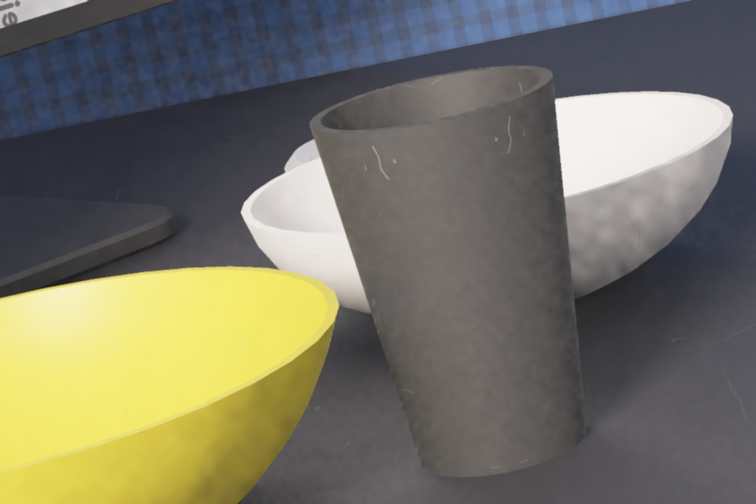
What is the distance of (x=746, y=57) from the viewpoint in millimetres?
1210

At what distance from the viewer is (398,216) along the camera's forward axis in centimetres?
71.2

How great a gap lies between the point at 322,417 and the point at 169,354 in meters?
0.05

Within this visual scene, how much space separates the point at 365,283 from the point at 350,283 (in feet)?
0.40

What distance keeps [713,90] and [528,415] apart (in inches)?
17.91

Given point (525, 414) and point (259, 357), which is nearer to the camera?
point (525, 414)

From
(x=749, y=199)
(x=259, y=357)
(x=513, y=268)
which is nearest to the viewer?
(x=513, y=268)

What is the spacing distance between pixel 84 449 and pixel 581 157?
14.05 inches

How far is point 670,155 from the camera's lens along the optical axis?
939mm

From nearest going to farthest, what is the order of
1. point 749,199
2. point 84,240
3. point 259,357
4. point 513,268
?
point 513,268
point 259,357
point 749,199
point 84,240

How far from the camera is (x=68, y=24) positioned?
3.773 ft

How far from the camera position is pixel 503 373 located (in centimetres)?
72.4

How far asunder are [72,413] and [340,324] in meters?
0.14

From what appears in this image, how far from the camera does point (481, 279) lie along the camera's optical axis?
2.345ft

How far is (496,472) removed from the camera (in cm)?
73.3

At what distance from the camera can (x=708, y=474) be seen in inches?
27.49

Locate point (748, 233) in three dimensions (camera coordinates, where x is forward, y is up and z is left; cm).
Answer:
(92.0, 0.6, -12.4)

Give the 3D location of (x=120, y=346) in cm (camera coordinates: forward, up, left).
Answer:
(81.2, -2.8, 7.6)

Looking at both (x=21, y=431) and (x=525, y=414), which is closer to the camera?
(x=525, y=414)

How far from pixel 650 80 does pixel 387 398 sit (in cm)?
41.8

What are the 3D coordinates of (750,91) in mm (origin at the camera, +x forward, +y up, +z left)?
(1139, 67, -155)

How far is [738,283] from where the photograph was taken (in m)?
0.86

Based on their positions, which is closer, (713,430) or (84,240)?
(713,430)
